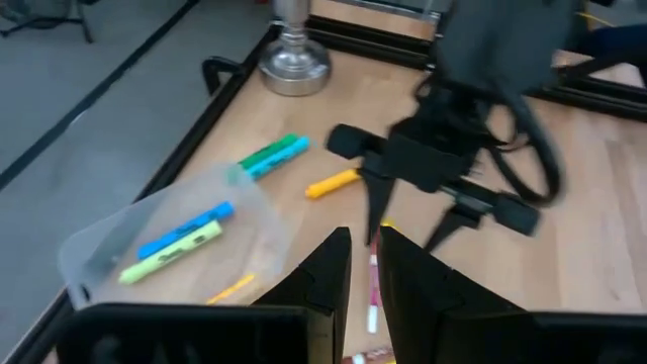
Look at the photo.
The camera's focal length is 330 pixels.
**To find the orange marker at (342,178) in the image after spotting the blue marker at (220,212), should I look right or left?**
Right.

**Which direction should a lid resting on the blue marker at (220,212) be shifted in the image to cover the orange marker at (342,178) instead, left or right?**
Right.

**Scanning this photo from top to bottom, which of the blue marker at (220,212) or the green marker at (133,273) do you reach last?**
The green marker.

**If you cropped rows off the bottom of the photo one at a time, which of the green marker at (133,273) or the blue marker at (220,212) would disappear first?**
The green marker.

